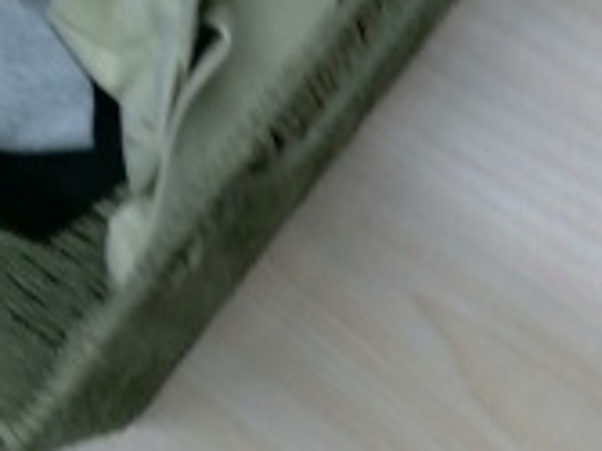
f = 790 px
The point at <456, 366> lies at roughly 0.27 metres from the camera.
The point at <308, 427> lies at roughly 0.27 metres from the camera.
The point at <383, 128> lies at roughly 0.29 metres from the camera.
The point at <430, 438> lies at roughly 0.27 metres from the camera.
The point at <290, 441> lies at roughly 0.27 metres from the camera.
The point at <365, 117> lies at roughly 0.28 metres from the camera.
